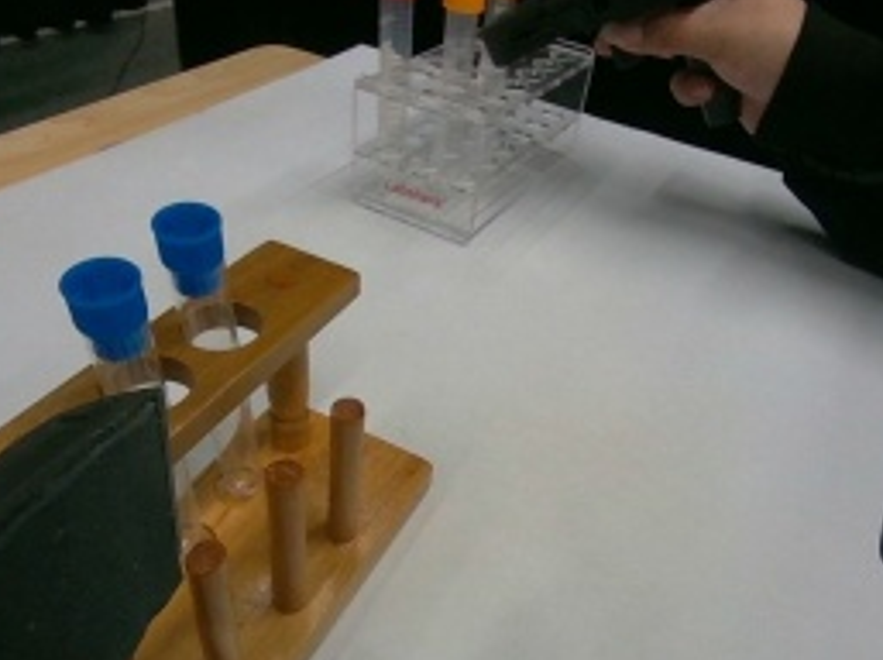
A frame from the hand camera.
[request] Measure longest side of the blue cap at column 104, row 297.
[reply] 1 inch
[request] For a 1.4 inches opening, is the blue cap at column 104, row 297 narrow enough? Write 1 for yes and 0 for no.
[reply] 1
